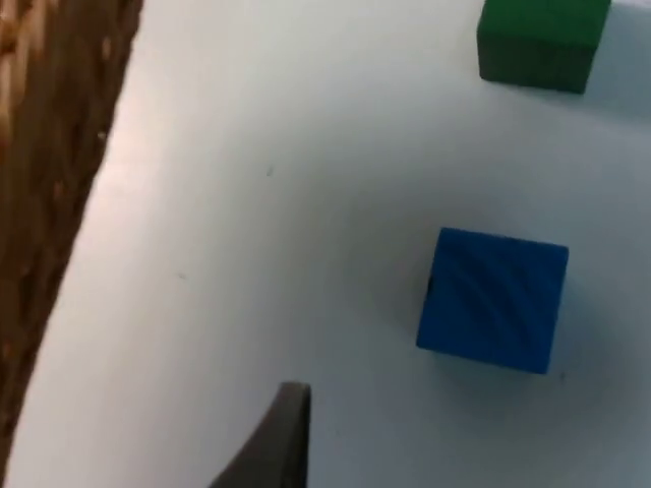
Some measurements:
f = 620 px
3 inches: is the blue cube near (493,299) wider than that? Write 1 for yes and 0 for no. Answer: 0
what depth is the blue cube near (493,299) at
Give it in inches. Round it. Answer: Roughly 9 inches.
What distance is the green cube near (544,40) from the camera at in inches? Round it. Answer: Roughly 10 inches.
